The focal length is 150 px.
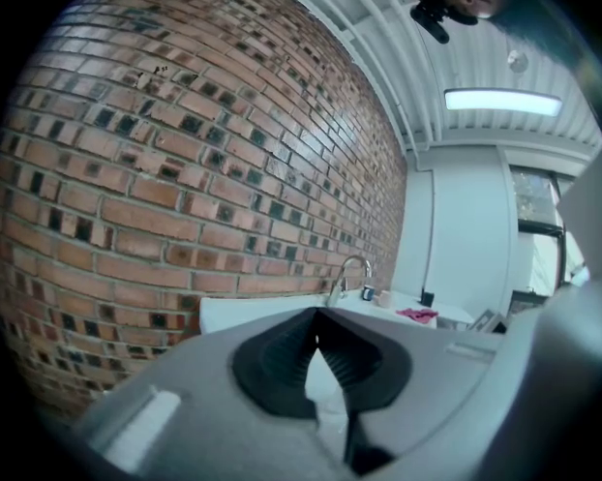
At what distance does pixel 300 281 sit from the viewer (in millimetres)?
551

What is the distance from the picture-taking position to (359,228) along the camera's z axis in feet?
2.62

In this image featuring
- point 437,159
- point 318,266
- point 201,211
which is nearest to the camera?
point 201,211

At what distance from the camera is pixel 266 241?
436 millimetres

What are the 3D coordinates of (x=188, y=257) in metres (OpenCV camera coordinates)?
(-0.268, 0.043, 0.302)

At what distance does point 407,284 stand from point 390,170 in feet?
4.01

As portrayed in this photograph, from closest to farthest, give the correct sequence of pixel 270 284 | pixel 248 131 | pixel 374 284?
pixel 248 131, pixel 270 284, pixel 374 284

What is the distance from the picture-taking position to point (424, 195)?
1.37 m

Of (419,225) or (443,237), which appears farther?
(419,225)

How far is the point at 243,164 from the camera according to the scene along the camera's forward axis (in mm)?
352

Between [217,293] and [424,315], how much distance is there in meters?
0.94

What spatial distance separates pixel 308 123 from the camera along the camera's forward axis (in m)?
0.46

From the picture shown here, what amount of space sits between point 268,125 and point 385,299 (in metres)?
0.98

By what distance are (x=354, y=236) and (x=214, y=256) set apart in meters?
0.68

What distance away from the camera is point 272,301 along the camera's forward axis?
0.47m

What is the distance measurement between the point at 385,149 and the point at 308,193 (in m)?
1.00

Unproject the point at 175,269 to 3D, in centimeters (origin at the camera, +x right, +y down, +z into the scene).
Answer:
(-29.5, 6.9, 28.5)

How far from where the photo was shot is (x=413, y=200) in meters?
1.46

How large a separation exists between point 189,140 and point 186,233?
218 millimetres

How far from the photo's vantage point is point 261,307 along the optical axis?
1.394 feet

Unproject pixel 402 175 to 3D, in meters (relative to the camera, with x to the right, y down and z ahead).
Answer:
(1.156, -0.748, 1.371)

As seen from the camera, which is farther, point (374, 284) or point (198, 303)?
point (374, 284)

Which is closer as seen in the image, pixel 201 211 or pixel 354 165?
pixel 201 211
